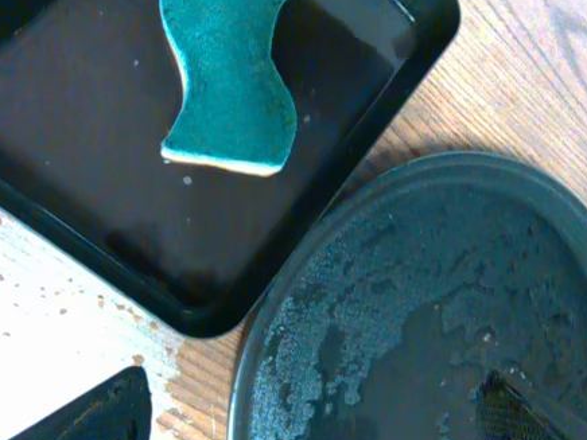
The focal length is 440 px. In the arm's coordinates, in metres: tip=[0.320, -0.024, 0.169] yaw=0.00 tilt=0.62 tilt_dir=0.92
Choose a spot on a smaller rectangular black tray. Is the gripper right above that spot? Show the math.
Smaller rectangular black tray: at (58, 224)
Spot straight below the gripper: (194, 301)
Offset right in the image ≈ -0.070 m
Offset up in the image ≈ 0.043 m
Image right, in the arm's axes = (cos(yaw), sin(yaw)) = (cos(0.00), sin(0.00)) = (1.000, 0.000)
Image up, in the arm's axes = (-sin(yaw), cos(yaw)) = (0.000, 1.000)
Move = offset right × image right + offset up × image up = -0.070 × (1.000, 0.000) + 0.043 × (0.000, 1.000) = (-0.070, 0.043) m
Goal = tip + move = (0.320, -0.024) + (-0.070, 0.043) = (0.250, 0.019) m
Length of the move = √((-0.070)² + 0.043²) = 0.082 m
Lined up (within 0.02 m)? 0.082 ≥ 0.02, so no
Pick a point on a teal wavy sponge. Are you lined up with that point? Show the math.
Teal wavy sponge: at (225, 89)
Spot straight below the gripper: (194, 301)
Offset right in the image ≈ 0.011 m
Offset up in the image ≈ 0.118 m
Image right, in the arm's axes = (cos(yaw), sin(yaw)) = (cos(0.00), sin(0.00)) = (1.000, 0.000)
Image up, in the arm's axes = (-sin(yaw), cos(yaw)) = (0.000, 1.000)
Move = offset right × image right + offset up × image up = 0.011 × (1.000, 0.000) + 0.118 × (0.000, 1.000) = (0.011, 0.118) m
Goal = tip + move = (0.320, -0.024) + (0.011, 0.118) = (0.331, 0.094) m
Length of the move = √(0.011² + 0.118²) = 0.119 m
Lined up (within 0.02 m)? 0.119 ≥ 0.02, so no
